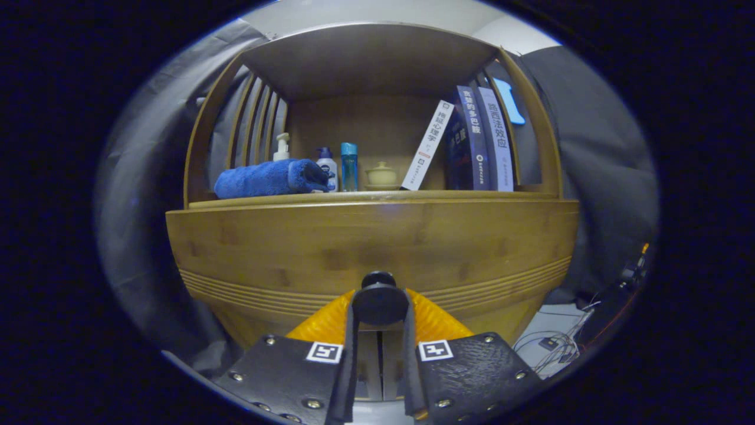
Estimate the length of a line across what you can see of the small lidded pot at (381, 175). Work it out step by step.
Physical size: about 6.6 cm
Edges: (367, 176), (397, 175)
Size in the image = sqrt((397 - 367)^2 + (176 - 175)^2) = 30 px
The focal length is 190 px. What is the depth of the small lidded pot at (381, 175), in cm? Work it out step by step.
Distance from the camera = focal length * physical size / size in the image = 190 * 6.6 / 30 = 41.8 cm
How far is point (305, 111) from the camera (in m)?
0.486
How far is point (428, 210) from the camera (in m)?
0.170
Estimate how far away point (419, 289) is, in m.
0.177
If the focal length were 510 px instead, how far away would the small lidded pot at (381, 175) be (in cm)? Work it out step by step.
Distance from the camera = focal length * physical size / size in the image = 510 * 6.6 / 30 = 112.2 cm
